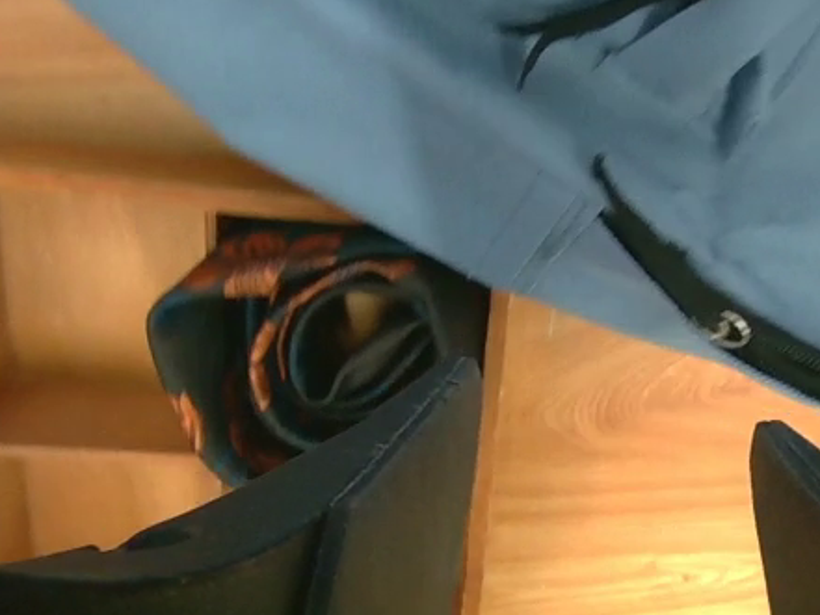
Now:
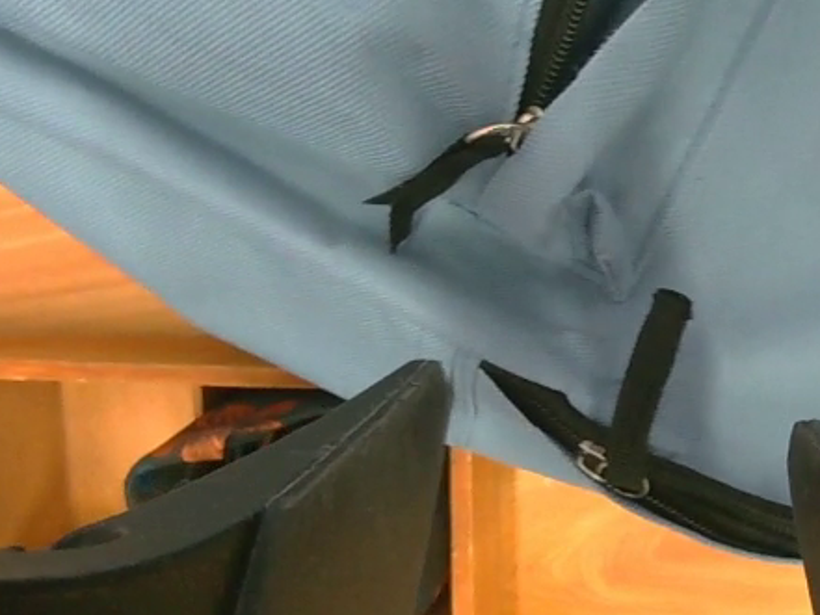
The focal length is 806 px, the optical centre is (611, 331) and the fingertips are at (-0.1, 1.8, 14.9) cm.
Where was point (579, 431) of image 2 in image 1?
[695, 293]
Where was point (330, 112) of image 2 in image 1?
out of view
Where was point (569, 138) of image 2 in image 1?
out of view
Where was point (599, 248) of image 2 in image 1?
[749, 108]
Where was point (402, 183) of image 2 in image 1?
[561, 14]
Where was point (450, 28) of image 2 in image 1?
out of view
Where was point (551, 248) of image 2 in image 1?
[678, 102]
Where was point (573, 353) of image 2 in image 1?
[689, 211]
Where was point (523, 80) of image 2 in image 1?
out of view
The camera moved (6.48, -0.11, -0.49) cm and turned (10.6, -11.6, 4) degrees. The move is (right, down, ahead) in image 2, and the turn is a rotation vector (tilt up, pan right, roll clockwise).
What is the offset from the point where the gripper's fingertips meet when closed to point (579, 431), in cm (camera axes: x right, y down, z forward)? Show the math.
Same point in image 1: (695, 293)
Lens distortion: small
Corrected for the turn = (695, 293) rotated by (-10.6, 11.6, -4) degrees = (870, 433)
Disparity in x = 870 − 579 = 291 px
Pixels from centre = 870 − 611 = 259 px
Depth = (focal length × move right − pixels from centre × move ahead) / disparity = (806 × 6.48 − 259 × (-0.49)) / 291 = (5222.88 − (-126.91)) / 291 = 5349.79 / 291 = 18.4 cm
Right of the camera = (x − centre x) × depth / focal length = (579 − 611) × 18.4 / 806 = -0.7 cm
Down from the camera = (y − centre y) × depth / focal length = (431 − 331) × 18.4 / 806 = 2.3 cm
From the fingertips = (right, down, depth) − fingertips = (-0.7, 2.3, 18.4) − (-0.1, 1.8, 14.9) = (-0.6, 0.5, 3.5) cm
Between the fingers? no
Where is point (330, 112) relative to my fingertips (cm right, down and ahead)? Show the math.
Same point in image 1: out of view, so can't triangulate
Estimated depth ≈ 16.9 cm
Right of the camera = (x − centre x) × depth / focal length = (330 − 611) × 16.9 / 806 = -5.9 cm
Down from the camera = (y − centre y) × depth / focal length = (112 − 331) × 16.9 / 806 = -4.6 cm
From the fingertips = (right, down, depth) − fingertips = (-5.9, -4.6, 16.9) − (-0.1, 1.8, 14.9) = (-5.8, -6.4, 2.0) cm
Between the fingers? no
